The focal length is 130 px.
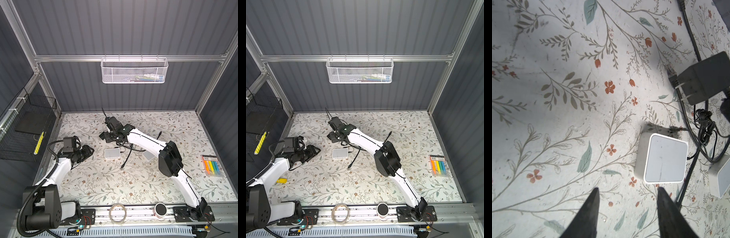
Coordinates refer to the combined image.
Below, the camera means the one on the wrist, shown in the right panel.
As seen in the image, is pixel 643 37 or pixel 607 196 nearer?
pixel 607 196

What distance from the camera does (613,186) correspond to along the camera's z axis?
0.19 metres

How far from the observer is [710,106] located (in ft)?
1.05

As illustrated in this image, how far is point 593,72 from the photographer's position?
6.76 inches

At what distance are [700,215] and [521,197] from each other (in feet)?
1.23

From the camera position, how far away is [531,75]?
0.468ft

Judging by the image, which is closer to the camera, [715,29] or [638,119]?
[638,119]

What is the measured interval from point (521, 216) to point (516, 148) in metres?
0.06

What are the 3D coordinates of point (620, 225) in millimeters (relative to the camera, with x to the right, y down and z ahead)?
(15, 144, 192)

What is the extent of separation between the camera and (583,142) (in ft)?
0.55

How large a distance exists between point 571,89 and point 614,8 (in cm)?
12.4

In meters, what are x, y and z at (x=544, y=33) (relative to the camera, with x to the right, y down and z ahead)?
(-0.067, -0.081, 0.147)

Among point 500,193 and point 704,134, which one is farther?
point 704,134

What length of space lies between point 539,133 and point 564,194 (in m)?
0.07

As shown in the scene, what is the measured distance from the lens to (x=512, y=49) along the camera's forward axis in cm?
13.6

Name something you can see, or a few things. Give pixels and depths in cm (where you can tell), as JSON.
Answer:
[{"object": "plug", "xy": [674, 130], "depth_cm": 24.8}, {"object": "white switch", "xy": [664, 158], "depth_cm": 20.4}, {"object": "switch among black cables", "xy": [705, 127]}]

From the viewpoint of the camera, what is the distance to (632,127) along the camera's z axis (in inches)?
7.90

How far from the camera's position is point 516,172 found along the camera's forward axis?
138 mm
